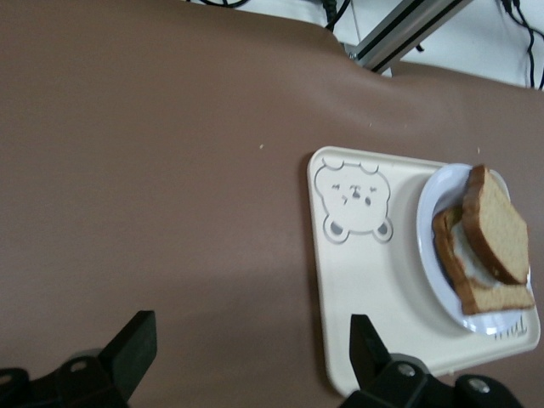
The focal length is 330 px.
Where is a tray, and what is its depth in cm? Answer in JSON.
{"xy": [371, 274], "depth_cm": 38.3}
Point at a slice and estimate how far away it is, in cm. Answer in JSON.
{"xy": [495, 229], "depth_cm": 41.0}
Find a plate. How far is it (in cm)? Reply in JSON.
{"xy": [443, 191], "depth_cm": 44.0}
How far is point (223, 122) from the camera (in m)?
0.348
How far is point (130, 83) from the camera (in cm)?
31.5
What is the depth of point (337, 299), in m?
0.355
